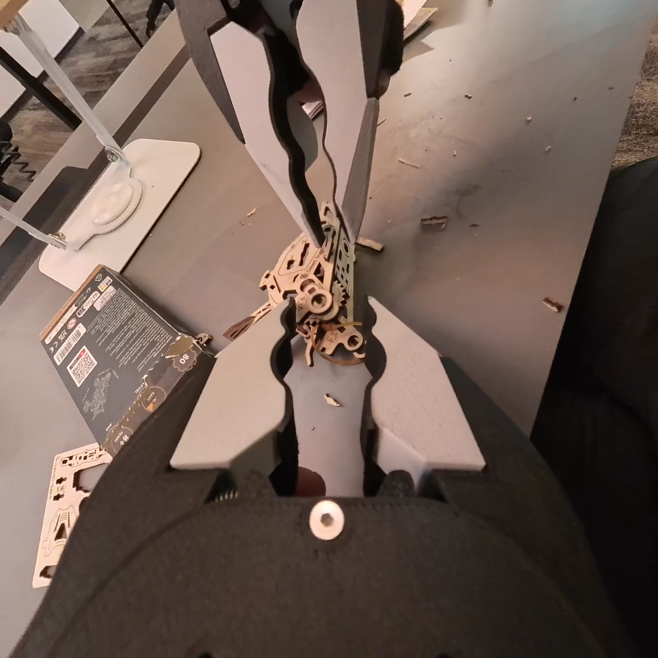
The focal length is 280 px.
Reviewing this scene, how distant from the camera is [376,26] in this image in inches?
3.99

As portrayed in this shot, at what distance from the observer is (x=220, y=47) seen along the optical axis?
12.1cm

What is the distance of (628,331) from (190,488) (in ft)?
0.752

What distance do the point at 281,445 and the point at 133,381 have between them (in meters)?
0.189

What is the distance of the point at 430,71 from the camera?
0.266m

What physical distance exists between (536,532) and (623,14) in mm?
387

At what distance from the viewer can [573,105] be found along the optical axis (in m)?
0.206

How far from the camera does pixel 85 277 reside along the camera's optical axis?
317 mm

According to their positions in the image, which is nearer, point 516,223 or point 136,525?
point 136,525

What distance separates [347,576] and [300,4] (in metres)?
0.185

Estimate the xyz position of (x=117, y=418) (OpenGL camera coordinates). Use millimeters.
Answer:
(-151, -64, -197)

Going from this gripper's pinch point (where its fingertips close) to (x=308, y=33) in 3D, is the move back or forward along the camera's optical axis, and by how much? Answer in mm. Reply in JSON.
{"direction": "back", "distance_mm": 43}

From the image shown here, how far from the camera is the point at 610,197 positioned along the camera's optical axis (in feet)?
0.668

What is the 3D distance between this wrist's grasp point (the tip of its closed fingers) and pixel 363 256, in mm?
81

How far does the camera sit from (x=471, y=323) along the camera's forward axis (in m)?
0.175

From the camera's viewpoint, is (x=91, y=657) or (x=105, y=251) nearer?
(x=91, y=657)

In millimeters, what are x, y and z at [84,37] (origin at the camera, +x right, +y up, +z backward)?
(-2853, 3400, -3217)

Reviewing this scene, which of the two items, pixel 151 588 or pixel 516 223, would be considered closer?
pixel 151 588

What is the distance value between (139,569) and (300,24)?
0.561 ft

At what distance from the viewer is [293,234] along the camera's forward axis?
24.7cm

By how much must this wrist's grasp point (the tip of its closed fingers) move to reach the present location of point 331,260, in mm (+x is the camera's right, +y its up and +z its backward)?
(1, 24, -8)

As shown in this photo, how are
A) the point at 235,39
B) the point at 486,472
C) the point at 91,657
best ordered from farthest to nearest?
1. the point at 235,39
2. the point at 486,472
3. the point at 91,657

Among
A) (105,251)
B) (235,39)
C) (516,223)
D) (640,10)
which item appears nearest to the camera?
(235,39)

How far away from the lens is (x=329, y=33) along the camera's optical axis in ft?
0.350

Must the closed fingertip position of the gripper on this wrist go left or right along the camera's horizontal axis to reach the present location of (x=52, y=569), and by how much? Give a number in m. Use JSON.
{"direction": "left", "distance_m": 0.204}

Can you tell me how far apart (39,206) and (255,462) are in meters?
0.608

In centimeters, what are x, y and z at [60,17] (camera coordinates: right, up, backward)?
(-296.7, 343.6, -304.6)
